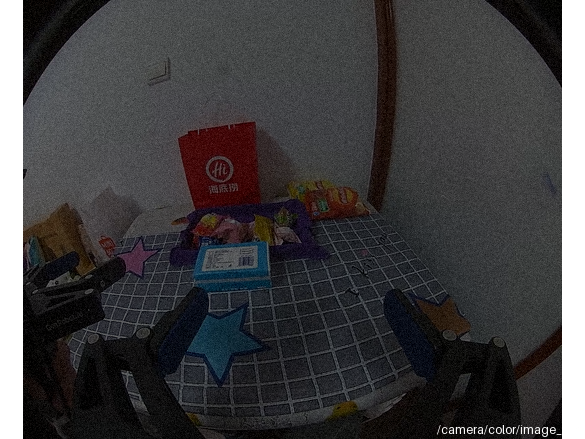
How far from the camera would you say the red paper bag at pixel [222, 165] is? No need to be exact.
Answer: roughly 562mm
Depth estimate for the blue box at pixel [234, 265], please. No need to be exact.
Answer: roughly 385mm
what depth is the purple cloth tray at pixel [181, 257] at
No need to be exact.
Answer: roughly 447mm
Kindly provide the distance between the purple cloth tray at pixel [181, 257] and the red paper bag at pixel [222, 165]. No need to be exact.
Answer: roughly 285mm
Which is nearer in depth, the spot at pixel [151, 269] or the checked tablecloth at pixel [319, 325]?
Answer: the checked tablecloth at pixel [319, 325]
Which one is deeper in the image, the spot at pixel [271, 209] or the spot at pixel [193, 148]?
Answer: the spot at pixel [271, 209]
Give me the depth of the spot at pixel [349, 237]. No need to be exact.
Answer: roughly 549mm
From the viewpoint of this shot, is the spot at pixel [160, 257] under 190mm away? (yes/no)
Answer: no
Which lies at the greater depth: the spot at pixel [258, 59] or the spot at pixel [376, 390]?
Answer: the spot at pixel [258, 59]
